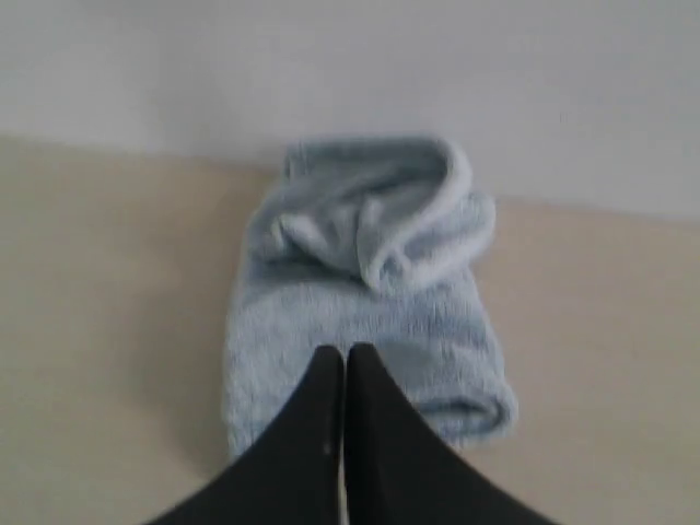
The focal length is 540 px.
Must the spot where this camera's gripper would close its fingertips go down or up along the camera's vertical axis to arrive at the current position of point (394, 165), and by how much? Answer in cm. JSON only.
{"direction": "up", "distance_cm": 9.4}

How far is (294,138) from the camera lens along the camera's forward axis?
0.53 m

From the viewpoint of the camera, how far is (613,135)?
45.4 centimetres

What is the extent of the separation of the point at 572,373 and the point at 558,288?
8.1 centimetres

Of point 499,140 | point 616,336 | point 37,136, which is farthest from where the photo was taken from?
point 37,136

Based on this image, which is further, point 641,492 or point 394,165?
point 394,165

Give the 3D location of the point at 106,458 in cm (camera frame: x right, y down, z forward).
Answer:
(-15.1, 13.7, 34.1)

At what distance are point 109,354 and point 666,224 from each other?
18.74 inches

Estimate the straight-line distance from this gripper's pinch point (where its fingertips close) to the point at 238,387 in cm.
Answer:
24.9

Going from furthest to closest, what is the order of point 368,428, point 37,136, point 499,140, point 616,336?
point 37,136
point 499,140
point 616,336
point 368,428

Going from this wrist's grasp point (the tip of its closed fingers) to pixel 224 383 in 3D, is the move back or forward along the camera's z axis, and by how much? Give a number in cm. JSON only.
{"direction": "forward", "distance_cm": 23.1}

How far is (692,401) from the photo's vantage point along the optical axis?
0.35 m

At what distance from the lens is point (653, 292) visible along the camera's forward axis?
0.42m

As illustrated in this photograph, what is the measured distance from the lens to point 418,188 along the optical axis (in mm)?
418

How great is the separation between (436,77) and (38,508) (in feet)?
1.34

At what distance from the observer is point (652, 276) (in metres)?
0.44

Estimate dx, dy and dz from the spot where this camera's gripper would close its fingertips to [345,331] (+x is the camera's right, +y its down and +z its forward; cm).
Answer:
(-0.1, 3.4, 26.5)

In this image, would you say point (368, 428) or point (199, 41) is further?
point (199, 41)

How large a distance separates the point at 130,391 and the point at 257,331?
0.319ft

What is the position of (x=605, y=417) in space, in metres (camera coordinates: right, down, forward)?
(0.163, 0.113, 0.344)

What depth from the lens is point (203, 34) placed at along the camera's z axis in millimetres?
461

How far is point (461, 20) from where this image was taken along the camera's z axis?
0.41 m

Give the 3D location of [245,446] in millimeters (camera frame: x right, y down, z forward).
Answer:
(-63, 127, 333)

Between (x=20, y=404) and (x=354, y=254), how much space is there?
25.1cm

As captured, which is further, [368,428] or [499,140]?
[499,140]

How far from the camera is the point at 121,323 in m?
0.42

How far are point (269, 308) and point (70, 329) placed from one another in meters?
0.16
